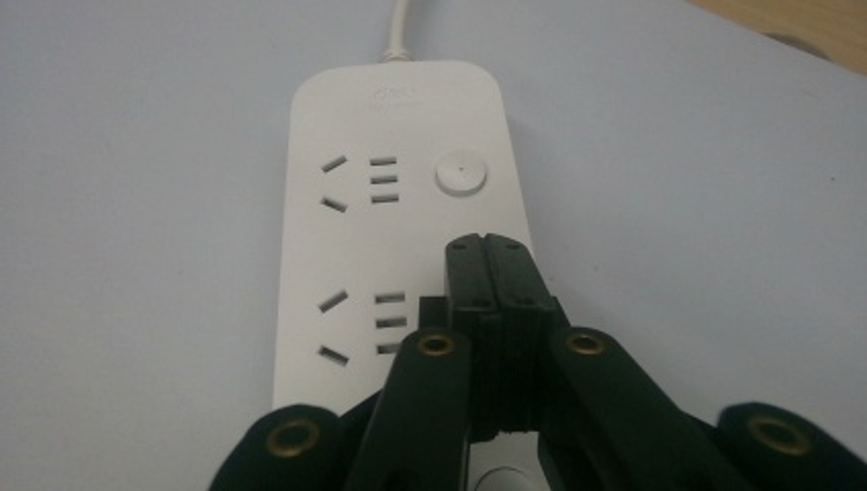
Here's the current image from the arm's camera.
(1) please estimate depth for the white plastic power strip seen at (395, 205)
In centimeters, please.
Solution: About 12 cm from the camera.
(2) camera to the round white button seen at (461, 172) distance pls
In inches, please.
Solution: That's 5 in.
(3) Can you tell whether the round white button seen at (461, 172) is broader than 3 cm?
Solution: Nope
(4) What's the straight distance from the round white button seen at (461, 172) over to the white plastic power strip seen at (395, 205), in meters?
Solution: ~0.02 m
